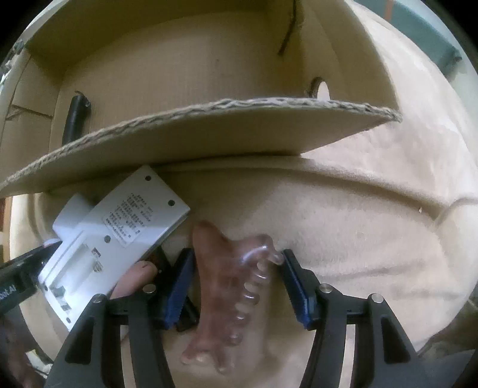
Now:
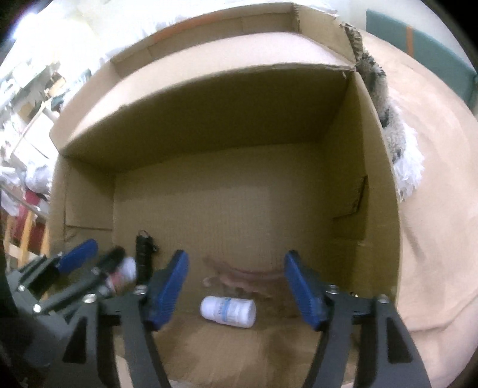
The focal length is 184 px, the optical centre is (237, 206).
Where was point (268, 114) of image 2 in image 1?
out of view
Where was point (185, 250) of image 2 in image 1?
[120, 102]
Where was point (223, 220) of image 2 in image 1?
[162, 66]
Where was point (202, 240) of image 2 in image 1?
[139, 87]
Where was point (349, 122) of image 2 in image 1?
out of view
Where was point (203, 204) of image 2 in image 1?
[145, 59]
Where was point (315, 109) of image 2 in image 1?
out of view
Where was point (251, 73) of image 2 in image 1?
out of view
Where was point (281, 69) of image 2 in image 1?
out of view
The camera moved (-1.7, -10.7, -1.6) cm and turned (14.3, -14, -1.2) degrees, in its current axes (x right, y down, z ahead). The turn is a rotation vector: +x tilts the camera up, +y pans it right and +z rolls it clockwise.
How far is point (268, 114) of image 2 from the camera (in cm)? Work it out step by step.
Same point in image 1: out of view, so can't triangulate
Depth ~ 12.3 cm
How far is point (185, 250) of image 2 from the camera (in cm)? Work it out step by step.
Same point in image 1: (120, 102)
Lens distortion: too large to triangulate
Depth ~ 18.1 cm
